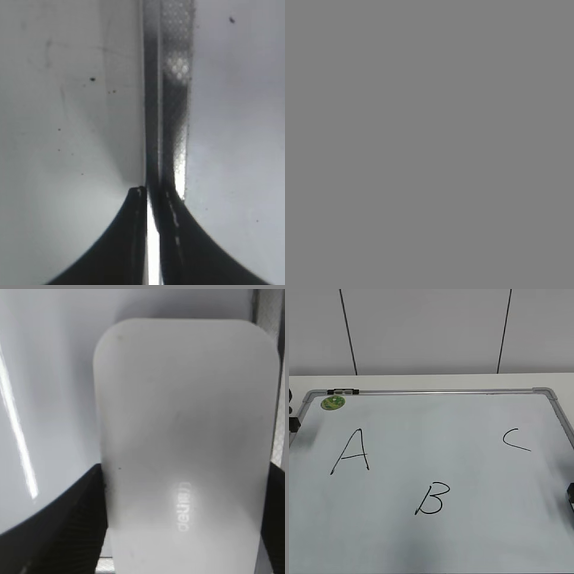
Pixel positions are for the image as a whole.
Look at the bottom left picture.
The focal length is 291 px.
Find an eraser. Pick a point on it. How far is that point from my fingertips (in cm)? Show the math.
Where the fingertips would meet: at (183, 481), depth: about 12.1 cm
Eraser: at (184, 407), depth: about 9.8 cm
Forward = object depth - fingertip depth = 9.8 - 12.1 = -2.3 cm
Right of the fingertips: about 0.1 cm
Down from the fingertips: about -3.0 cm
Distance = sqrt(forward^2 + right^2 + down^2) = sqrt((-2.3)^2 + 0.1^2 + (-3.0)^2) = 3.8 cm
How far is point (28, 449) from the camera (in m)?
0.141
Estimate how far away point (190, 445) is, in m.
0.102
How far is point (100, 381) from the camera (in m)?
0.097
